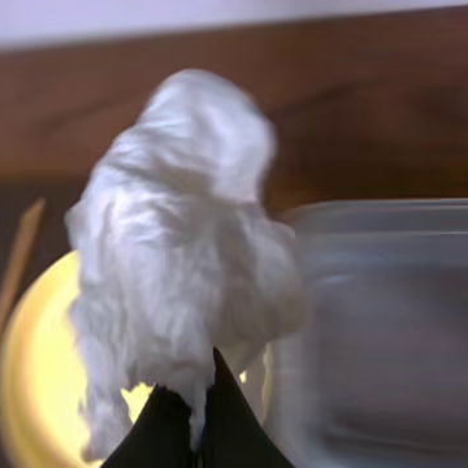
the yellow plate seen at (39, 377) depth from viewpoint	304 millimetres
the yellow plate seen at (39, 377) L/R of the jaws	left
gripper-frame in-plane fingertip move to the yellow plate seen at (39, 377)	left: 108 millimetres / down: 151 millimetres
